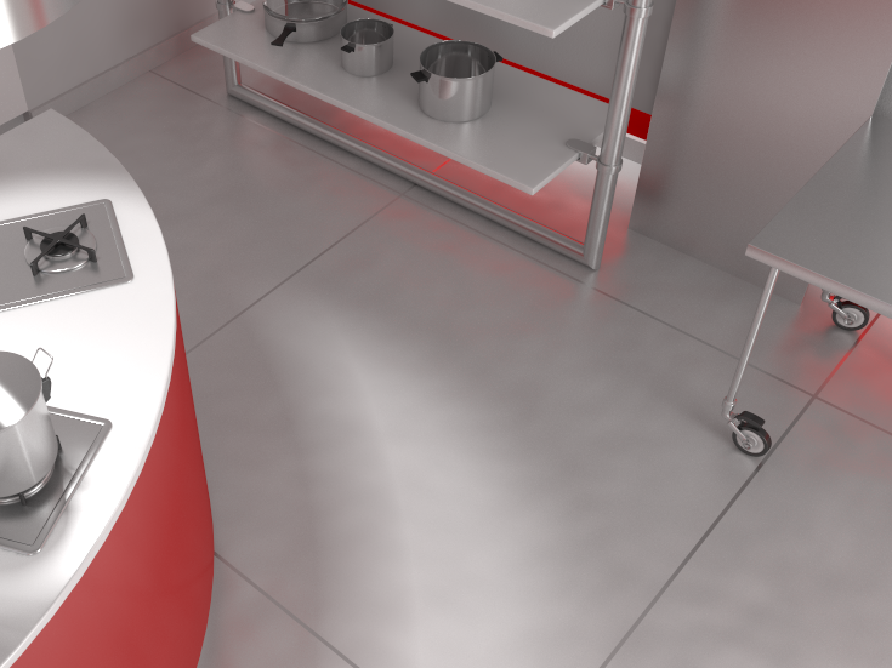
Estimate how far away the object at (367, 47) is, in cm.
366.3
